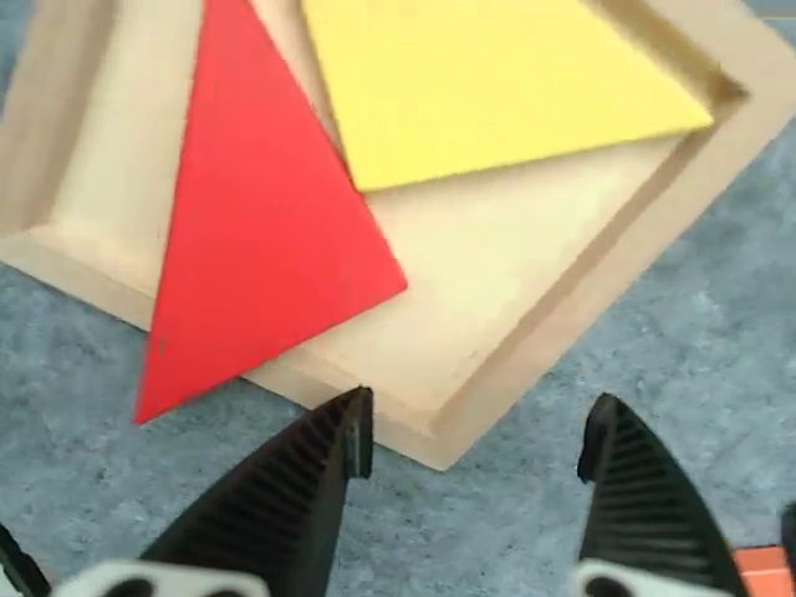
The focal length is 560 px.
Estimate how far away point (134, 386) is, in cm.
14.6
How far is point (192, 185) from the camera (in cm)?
10.8
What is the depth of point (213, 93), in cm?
10.0
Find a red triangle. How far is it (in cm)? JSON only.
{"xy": [256, 235], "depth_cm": 11.3}
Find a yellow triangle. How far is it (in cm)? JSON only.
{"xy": [485, 75], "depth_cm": 9.9}
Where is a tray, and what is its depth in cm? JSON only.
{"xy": [585, 300], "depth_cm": 12.3}
